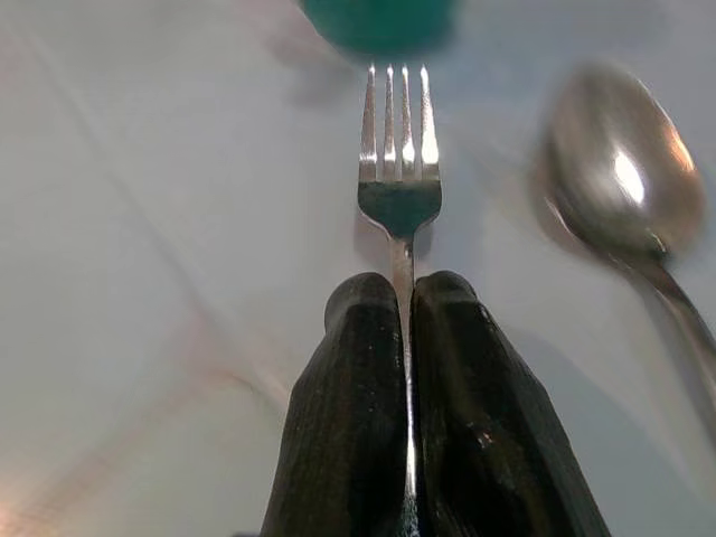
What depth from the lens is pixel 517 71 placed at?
180mm

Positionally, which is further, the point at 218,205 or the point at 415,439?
the point at 218,205

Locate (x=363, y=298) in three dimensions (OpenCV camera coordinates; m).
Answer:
(0.001, 0.007, 0.086)

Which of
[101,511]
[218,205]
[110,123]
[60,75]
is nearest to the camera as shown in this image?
[101,511]

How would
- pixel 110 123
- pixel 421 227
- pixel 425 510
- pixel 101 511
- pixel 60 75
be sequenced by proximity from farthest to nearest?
1. pixel 60 75
2. pixel 110 123
3. pixel 421 227
4. pixel 101 511
5. pixel 425 510

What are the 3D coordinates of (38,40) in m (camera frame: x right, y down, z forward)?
(-0.191, -0.130, 0.268)

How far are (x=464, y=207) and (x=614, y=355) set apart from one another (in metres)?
0.055

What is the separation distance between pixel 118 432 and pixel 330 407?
72 millimetres

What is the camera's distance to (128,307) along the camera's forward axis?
12.9 centimetres

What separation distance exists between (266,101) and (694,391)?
0.173 m

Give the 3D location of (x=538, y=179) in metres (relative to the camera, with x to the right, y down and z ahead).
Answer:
(0.056, -0.025, 0.140)

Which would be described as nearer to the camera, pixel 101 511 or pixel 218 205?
pixel 101 511

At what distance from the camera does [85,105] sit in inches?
8.21

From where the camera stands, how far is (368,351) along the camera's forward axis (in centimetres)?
6.9

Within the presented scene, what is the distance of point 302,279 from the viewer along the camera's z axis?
0.126 metres

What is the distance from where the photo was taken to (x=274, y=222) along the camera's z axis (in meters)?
0.141

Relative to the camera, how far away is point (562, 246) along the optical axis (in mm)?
124

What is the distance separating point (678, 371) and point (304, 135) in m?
0.134

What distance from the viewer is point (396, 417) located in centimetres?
6.2

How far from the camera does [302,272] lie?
0.127 metres

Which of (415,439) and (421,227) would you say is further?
(421,227)

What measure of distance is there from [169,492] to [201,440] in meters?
0.012
